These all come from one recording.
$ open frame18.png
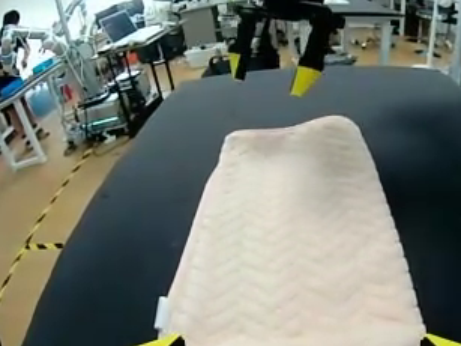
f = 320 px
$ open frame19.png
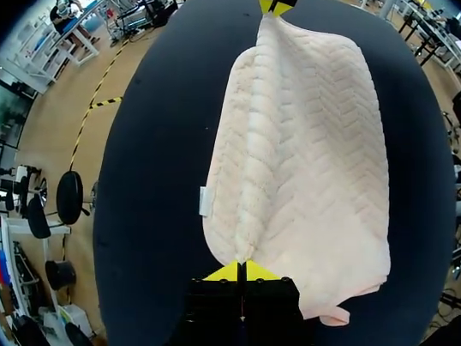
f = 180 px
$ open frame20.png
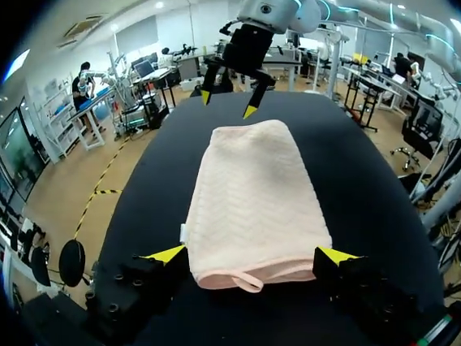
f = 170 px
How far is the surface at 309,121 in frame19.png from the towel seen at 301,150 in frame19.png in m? 0.04 m
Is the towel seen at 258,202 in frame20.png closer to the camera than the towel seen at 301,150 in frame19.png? Nope
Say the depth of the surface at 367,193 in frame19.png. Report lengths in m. 0.16 m
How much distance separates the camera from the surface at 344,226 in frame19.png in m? 0.16 m
